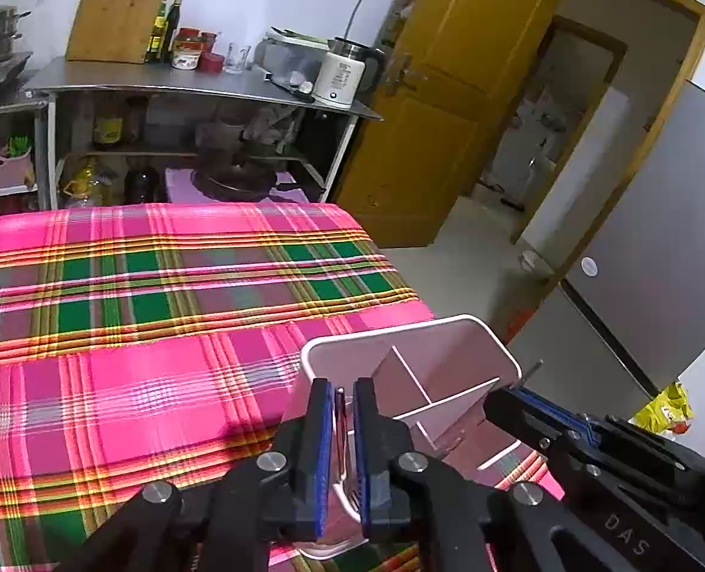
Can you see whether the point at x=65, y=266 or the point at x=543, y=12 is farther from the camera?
the point at x=543, y=12
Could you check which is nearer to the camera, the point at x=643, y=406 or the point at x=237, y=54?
That's the point at x=643, y=406.
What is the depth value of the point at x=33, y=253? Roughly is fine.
It's roughly 31 centimetres from the lens.
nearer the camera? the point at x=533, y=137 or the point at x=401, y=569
The point at x=401, y=569 sits closer.
